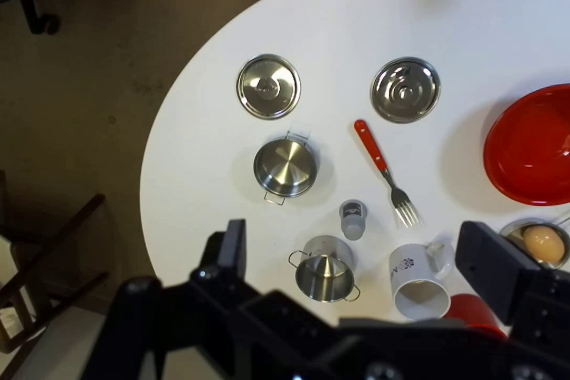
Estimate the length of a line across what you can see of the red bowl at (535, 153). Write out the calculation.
True size: about 16.3 cm
Edges: (548, 86), (548, 205)
Size in pixels = 205 - 86 = 119 px
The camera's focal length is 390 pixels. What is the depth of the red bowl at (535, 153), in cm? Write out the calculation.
Distance = focal length * true size / size in pixels = 390 * 16.3 / 119 = 53.4 cm
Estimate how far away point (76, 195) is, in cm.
191.5
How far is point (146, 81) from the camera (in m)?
1.58
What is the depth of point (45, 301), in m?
1.56
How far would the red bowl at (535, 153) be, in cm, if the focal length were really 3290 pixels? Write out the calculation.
Distance = focal length * true size / size in pixels = 3290 * 16.3 / 119 = 450.6 cm
